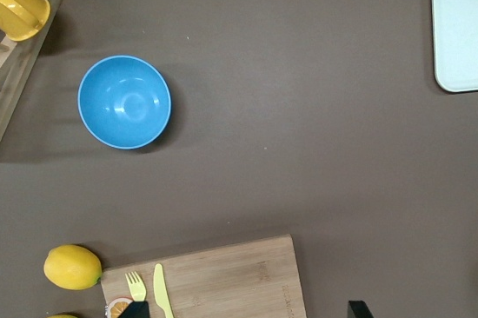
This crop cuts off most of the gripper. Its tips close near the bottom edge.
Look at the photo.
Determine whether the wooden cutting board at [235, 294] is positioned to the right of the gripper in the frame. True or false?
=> false
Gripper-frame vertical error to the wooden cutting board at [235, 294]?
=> Shift 16.5 cm down.
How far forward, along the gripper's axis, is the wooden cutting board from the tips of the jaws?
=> Looks like 39.3 cm.
